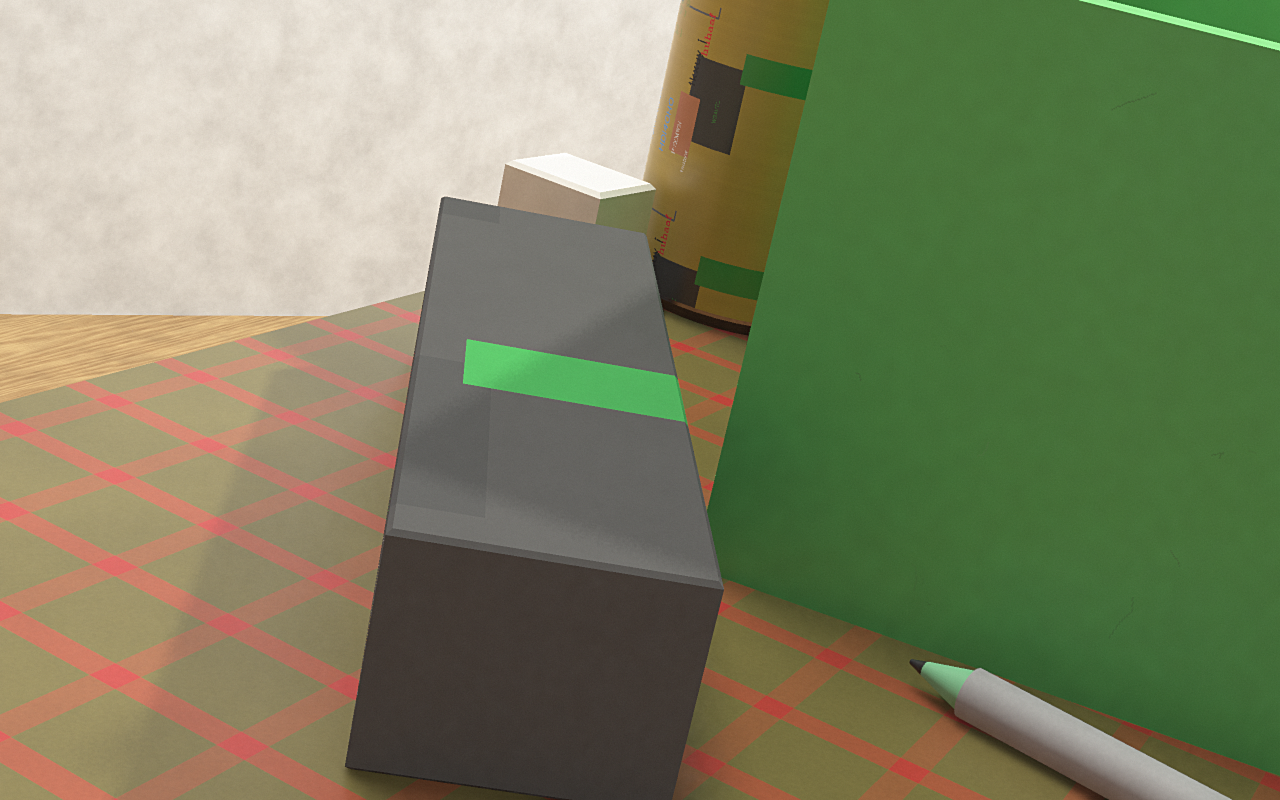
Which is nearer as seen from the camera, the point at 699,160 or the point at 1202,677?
the point at 1202,677

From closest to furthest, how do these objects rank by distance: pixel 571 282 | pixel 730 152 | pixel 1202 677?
pixel 1202 677 → pixel 571 282 → pixel 730 152

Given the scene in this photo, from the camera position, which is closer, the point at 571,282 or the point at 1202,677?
the point at 1202,677

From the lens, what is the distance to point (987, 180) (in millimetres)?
318

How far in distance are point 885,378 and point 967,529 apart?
0.102 feet

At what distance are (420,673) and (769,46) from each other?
0.25 meters

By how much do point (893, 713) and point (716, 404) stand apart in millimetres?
140

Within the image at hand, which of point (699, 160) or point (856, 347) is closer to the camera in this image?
point (856, 347)

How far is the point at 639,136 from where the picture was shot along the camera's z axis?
126.82 inches

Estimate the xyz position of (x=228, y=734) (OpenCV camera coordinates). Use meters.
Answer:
(-0.060, 0.049, 0.271)

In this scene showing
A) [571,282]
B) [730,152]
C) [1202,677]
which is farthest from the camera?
[730,152]

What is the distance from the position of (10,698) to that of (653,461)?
10.3cm

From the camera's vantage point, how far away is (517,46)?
9.929ft

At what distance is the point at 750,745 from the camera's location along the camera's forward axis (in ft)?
0.98

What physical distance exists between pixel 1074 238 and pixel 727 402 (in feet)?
0.48

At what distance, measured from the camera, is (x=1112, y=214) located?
31.2cm

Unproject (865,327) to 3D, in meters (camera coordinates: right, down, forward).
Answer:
(0.040, -0.013, 0.333)

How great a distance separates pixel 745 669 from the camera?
32.3 centimetres

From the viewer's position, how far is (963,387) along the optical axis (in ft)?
1.08

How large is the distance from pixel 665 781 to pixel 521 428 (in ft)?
0.20

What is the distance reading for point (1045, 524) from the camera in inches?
13.00

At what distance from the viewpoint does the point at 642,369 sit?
1.111ft

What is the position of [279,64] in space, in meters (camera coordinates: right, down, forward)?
(-0.547, -0.509, 2.826)
